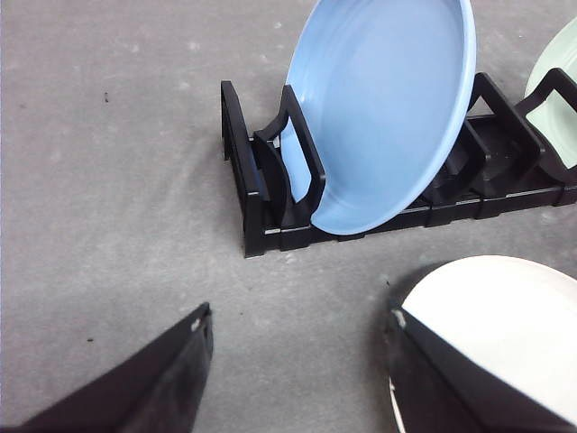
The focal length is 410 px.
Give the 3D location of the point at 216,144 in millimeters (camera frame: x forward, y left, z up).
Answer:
(400, 81, 70)

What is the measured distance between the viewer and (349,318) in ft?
1.017

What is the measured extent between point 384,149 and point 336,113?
7.3 centimetres

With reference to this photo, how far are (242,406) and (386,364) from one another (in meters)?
0.104

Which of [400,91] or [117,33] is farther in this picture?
[117,33]

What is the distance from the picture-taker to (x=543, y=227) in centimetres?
38.7

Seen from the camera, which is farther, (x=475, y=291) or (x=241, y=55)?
(x=241, y=55)

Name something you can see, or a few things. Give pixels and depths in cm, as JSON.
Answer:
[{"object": "grey table", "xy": [108, 180], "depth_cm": 35.7}]

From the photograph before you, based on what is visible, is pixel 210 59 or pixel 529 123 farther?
pixel 210 59

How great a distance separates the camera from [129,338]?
281 mm

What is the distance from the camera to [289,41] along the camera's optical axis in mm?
521

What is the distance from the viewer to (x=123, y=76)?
442 mm

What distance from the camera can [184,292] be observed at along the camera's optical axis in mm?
306

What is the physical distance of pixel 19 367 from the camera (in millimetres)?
261

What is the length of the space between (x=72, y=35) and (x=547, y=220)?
1.794ft

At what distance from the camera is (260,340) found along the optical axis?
292 mm

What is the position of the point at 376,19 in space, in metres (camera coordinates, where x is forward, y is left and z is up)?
(0.311, -0.057, 0.148)

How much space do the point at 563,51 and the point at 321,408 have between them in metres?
0.426
